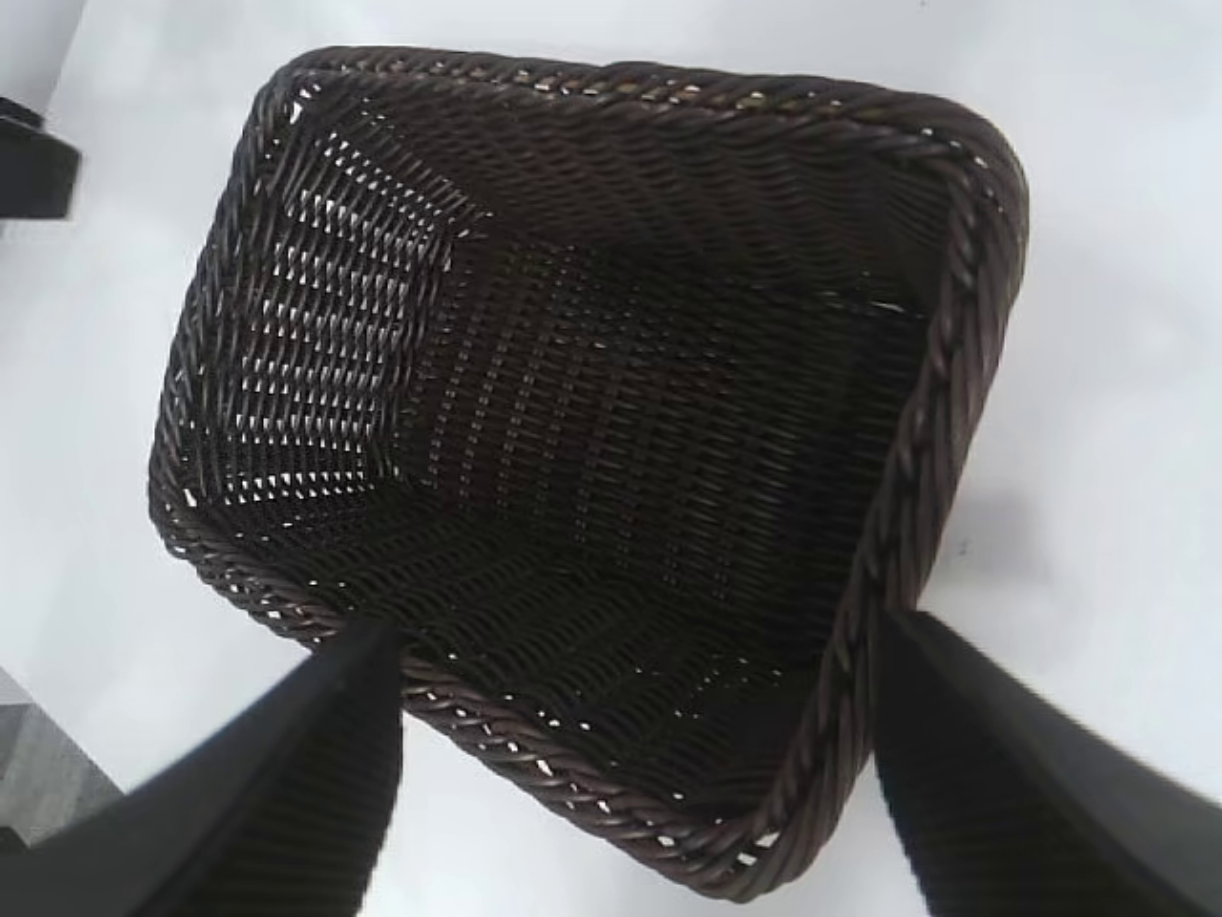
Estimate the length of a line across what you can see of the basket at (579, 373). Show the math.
Physical size ≈ 18.6 cm
Edges: (455, 742), (679, 70)
Size in the image = √((679 - 455)² + (742 - 70)²) = 708 px
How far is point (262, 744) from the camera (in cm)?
8.9
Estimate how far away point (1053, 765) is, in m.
0.083
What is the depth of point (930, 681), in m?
0.102
